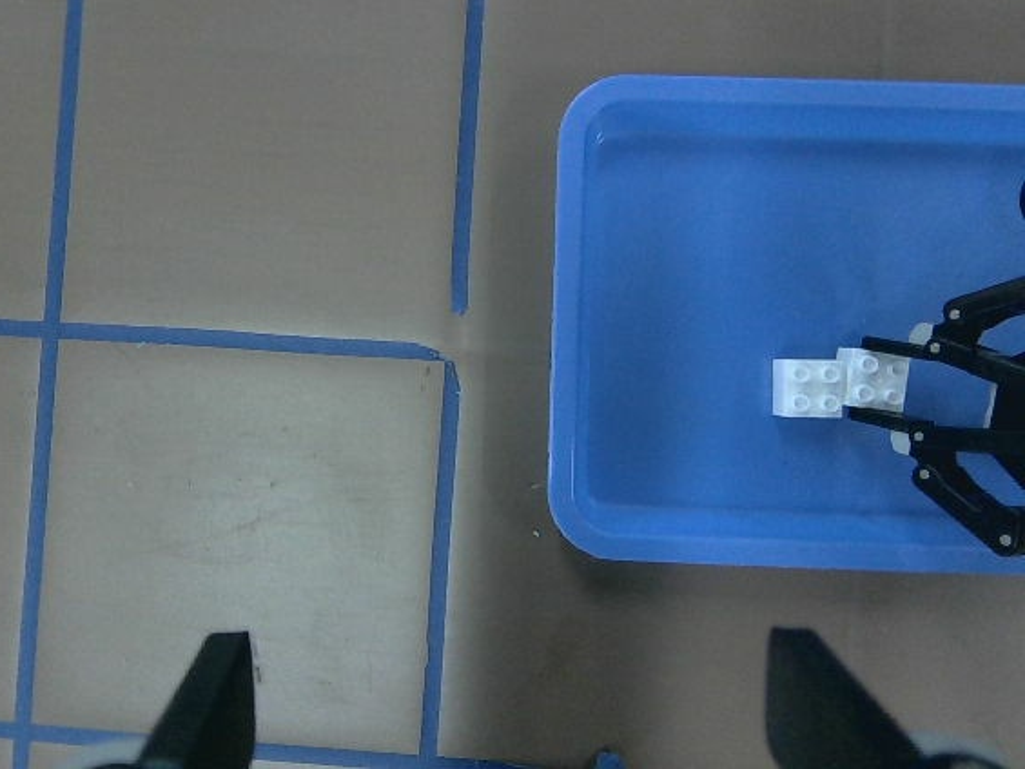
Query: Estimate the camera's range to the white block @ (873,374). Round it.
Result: I'd estimate 46 cm.
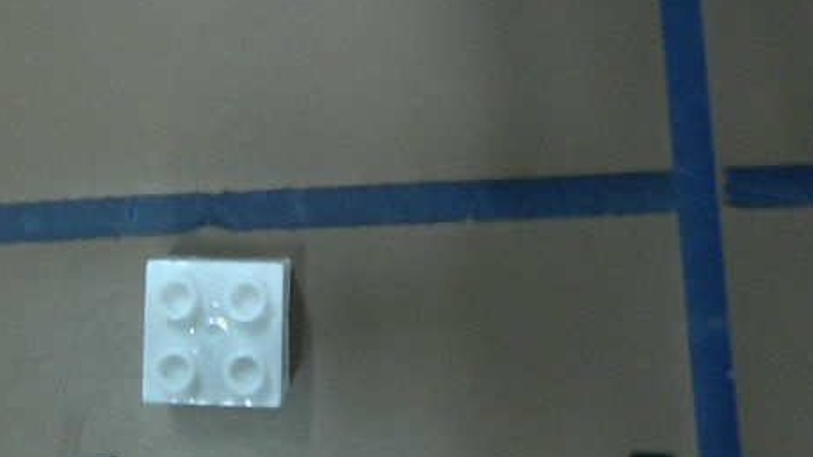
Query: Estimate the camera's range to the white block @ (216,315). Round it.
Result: I'd estimate 19 cm.
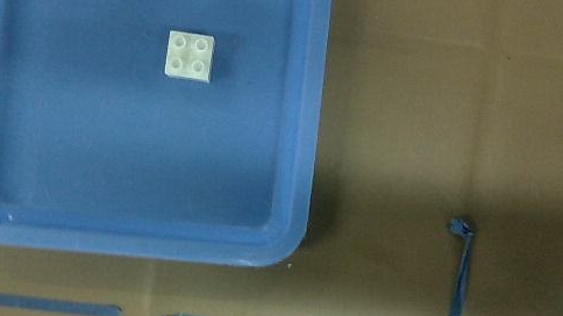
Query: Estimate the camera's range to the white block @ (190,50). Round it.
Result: I'd estimate 39 cm.
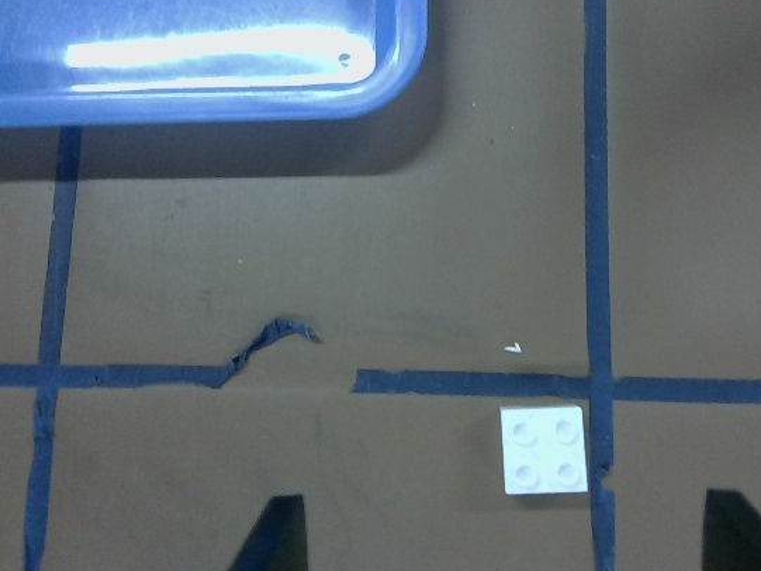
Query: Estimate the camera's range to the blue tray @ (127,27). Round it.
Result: I'd estimate 30 cm.
